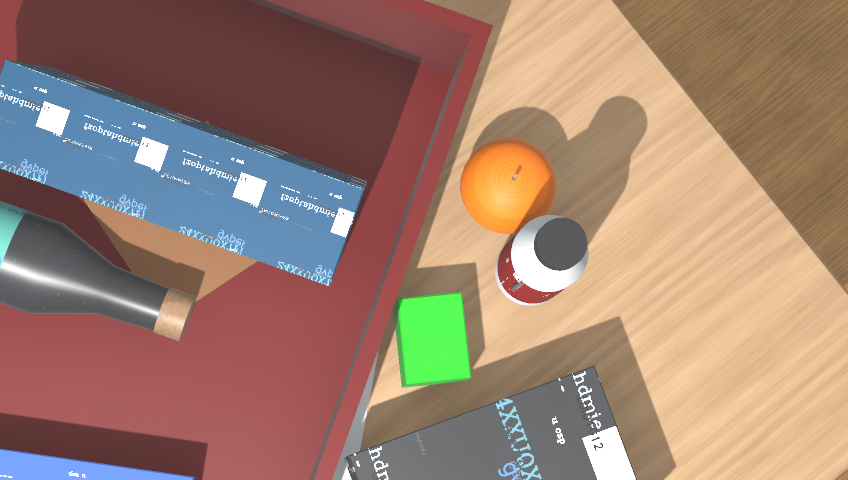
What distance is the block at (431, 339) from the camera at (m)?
approx. 1.30m
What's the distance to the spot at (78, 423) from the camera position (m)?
approx. 1.31m
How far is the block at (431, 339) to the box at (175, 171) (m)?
approx. 0.22m
